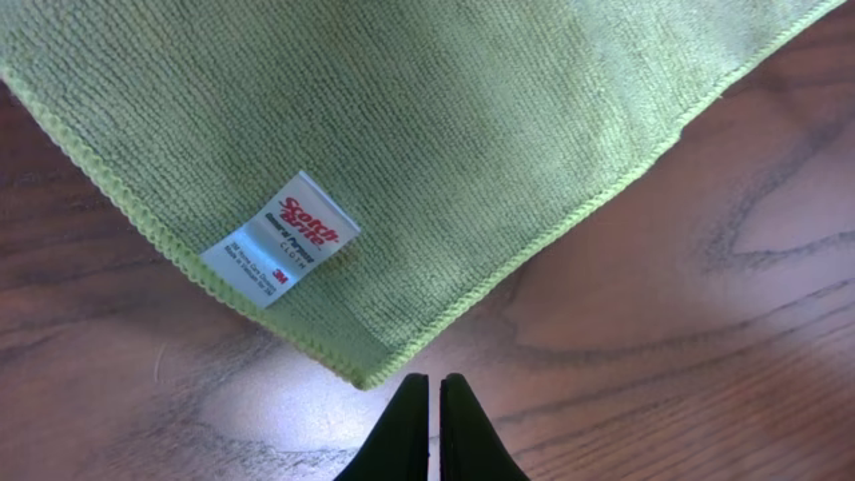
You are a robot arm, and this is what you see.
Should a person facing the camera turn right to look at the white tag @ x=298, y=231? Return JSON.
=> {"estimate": "yes"}
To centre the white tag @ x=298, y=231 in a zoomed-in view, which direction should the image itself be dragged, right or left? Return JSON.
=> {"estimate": "right"}
